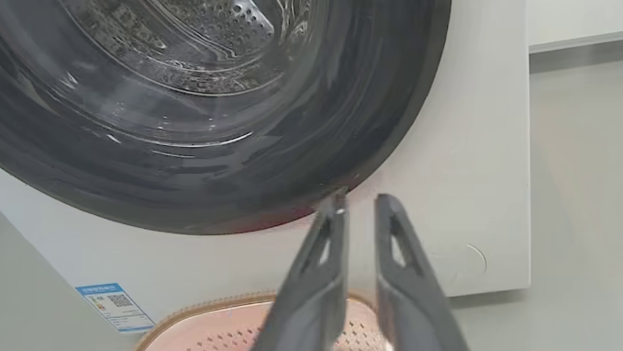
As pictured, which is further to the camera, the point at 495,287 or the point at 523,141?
the point at 495,287

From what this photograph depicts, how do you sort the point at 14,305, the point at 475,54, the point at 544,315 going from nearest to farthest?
the point at 475,54 → the point at 544,315 → the point at 14,305

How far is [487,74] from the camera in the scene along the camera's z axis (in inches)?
16.14

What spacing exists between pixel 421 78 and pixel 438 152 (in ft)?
0.308

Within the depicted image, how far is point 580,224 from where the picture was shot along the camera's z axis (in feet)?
2.180

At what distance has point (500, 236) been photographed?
1.711 feet

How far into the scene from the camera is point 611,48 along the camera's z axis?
3.519 feet

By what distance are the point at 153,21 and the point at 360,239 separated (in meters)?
0.304

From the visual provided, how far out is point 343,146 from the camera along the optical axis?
1.474 feet

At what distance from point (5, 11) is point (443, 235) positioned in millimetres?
494

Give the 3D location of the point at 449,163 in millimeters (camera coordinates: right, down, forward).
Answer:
(147, -14, 469)

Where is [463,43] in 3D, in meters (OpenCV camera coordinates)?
(0.136, -0.119, 0.396)

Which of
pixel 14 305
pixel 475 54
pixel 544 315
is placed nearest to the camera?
pixel 475 54

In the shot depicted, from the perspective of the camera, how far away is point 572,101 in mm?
949

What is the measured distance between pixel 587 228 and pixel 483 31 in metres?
0.439

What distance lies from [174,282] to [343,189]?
0.960 feet

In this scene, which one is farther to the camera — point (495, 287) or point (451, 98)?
point (495, 287)

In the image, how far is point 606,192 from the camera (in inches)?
27.47

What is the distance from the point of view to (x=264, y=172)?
0.474 meters

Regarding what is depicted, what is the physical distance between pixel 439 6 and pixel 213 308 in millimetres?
403

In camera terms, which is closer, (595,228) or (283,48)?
(283,48)

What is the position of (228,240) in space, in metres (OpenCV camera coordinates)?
(-0.099, 0.078, 0.564)

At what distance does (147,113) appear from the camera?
0.495 meters
